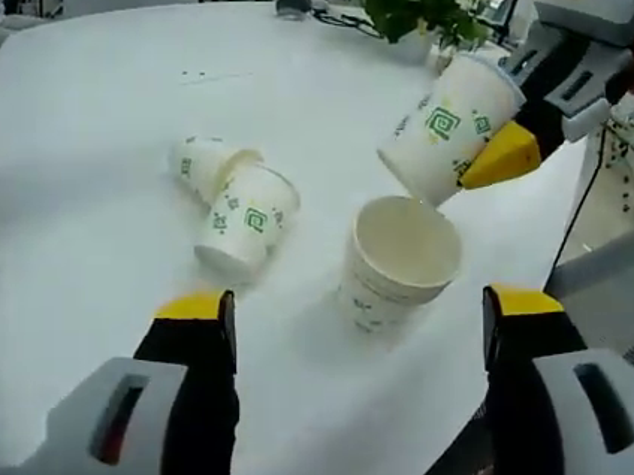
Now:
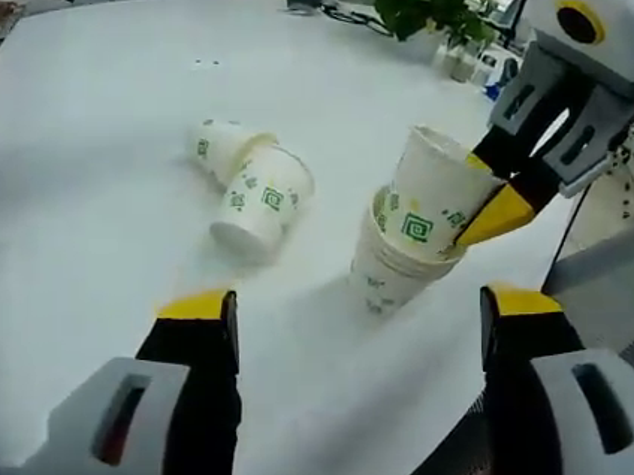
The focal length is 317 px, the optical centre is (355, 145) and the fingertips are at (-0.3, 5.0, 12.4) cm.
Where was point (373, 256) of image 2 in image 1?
[357, 281]
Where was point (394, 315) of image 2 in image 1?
[384, 334]
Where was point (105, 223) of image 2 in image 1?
[93, 244]
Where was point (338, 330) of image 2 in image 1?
[328, 352]
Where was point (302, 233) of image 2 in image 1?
[289, 251]
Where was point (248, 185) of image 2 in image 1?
[231, 206]
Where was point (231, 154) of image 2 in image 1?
[213, 173]
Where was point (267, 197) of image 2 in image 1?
[250, 219]
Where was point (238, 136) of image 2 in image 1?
[220, 154]
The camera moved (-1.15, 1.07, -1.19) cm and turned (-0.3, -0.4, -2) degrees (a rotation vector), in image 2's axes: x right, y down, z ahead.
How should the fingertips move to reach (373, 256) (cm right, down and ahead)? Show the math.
Same point in image 1: (357, 281)
Lens distortion: too large to triangulate
Estimated depth ≈ 19.7 cm
Right of the camera ≈ 1.1 cm
Down from the camera ≈ 7.2 cm
From the fingertips = (right, down, depth) − fingertips = (1.1, 7.2, 19.7) − (-0.3, 5.0, 12.4) = (1.4, 2.2, 7.3) cm
Between the fingers? no
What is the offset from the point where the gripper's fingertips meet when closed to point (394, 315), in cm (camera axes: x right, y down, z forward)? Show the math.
Same point in image 1: (384, 334)
Lens distortion: too large to triangulate
Estimated depth ≈ 24.3 cm
Right of the camera ≈ 3.3 cm
Down from the camera ≈ 14.7 cm
From the fingertips = (right, down, depth) − fingertips = (3.3, 14.7, 24.3) − (-0.3, 5.0, 12.4) = (3.6, 9.7, 11.9) cm
Between the fingers? no
